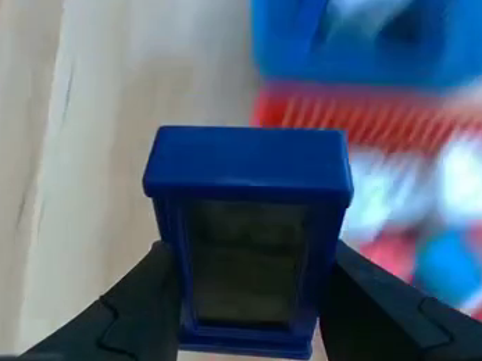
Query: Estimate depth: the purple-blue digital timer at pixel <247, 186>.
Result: Estimated at 7.5 centimeters.
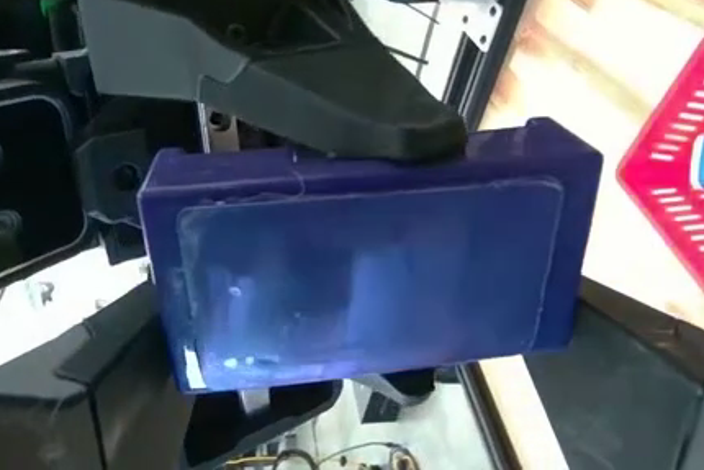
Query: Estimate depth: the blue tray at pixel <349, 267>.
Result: Estimated at 7.4 centimeters.
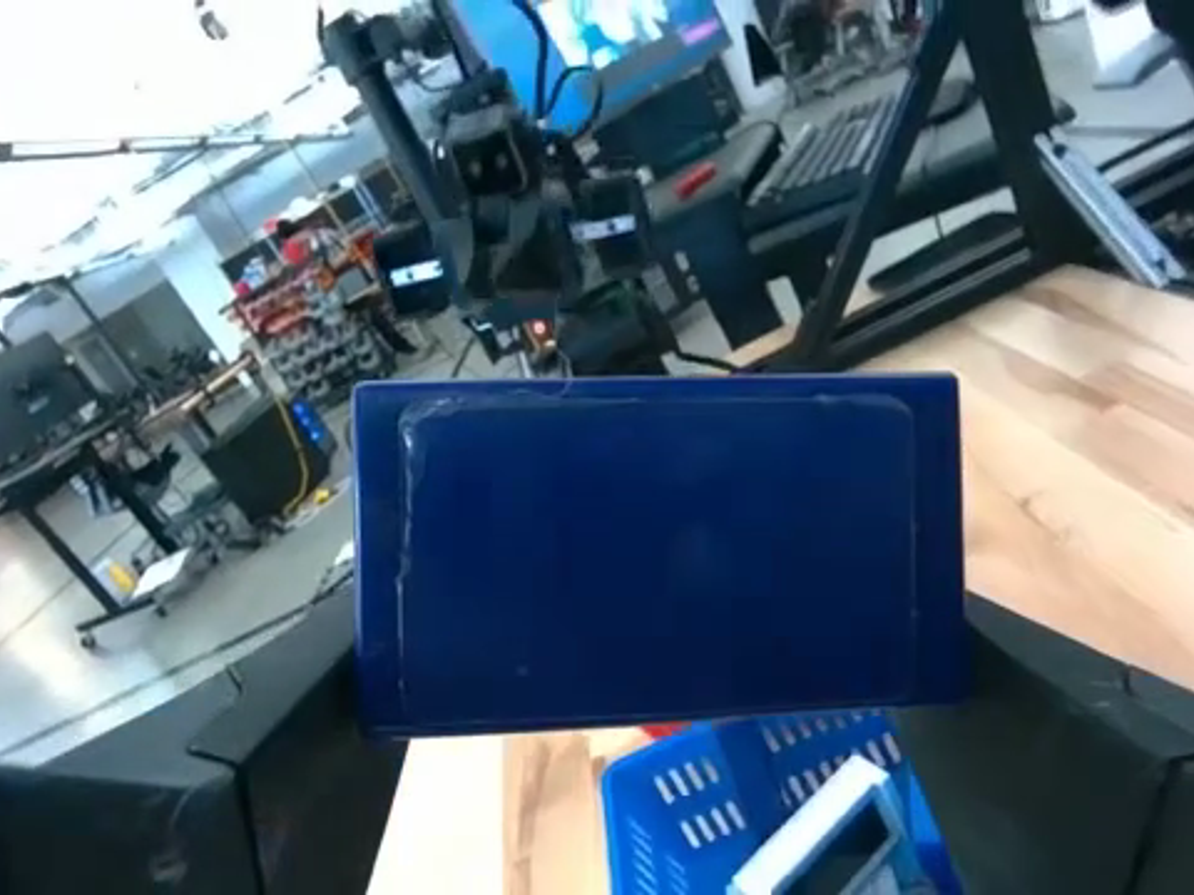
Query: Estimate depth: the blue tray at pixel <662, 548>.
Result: Estimated at 7.7 centimeters.
